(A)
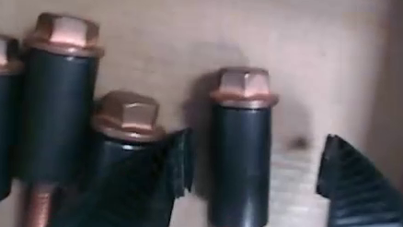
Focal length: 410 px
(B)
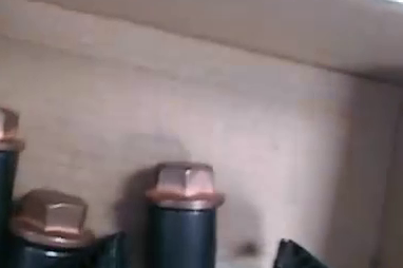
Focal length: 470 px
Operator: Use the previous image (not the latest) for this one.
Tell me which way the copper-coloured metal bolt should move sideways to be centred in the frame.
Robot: right
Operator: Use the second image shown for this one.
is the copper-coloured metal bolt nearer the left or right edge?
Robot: left
